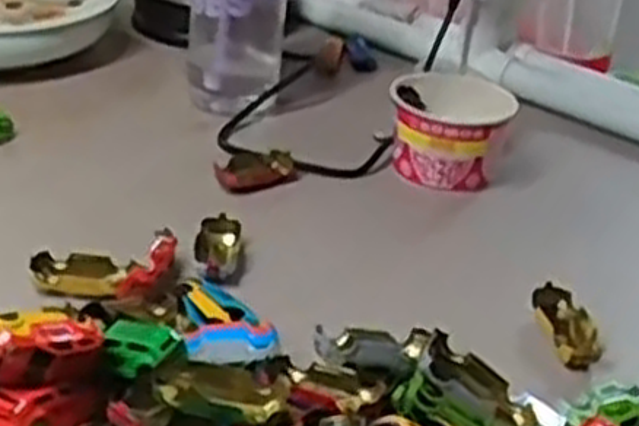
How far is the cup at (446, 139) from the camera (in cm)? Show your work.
Endpoints: (392, 104), (520, 104)
Physical span ≈ 10.1 cm
Apparent span = 520 − 392 = 128 px
Focal length ≈ 1080 px
Distance from the camera = focal length × physical span / apparent span = 1080 × 10.1 / 128 = 85.2 cm
